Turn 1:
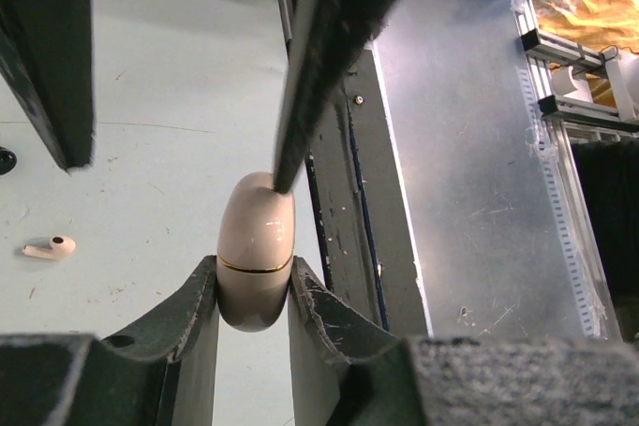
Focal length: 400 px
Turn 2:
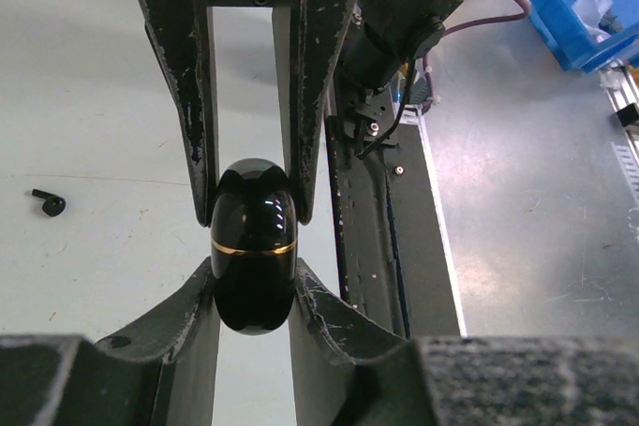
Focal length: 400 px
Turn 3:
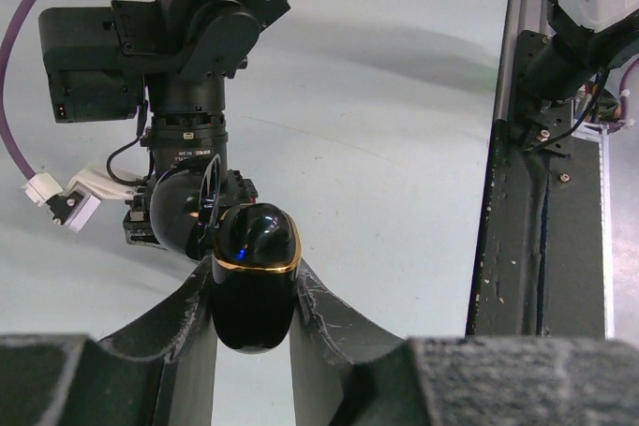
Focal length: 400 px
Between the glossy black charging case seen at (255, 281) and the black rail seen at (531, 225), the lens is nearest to the glossy black charging case.
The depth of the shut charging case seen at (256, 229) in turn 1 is 11.3 cm.
